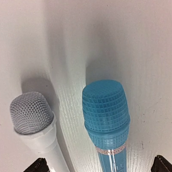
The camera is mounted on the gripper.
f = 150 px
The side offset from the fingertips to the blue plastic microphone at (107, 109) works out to 0.007 m to the right.
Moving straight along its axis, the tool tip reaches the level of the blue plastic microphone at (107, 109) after 0.041 m.
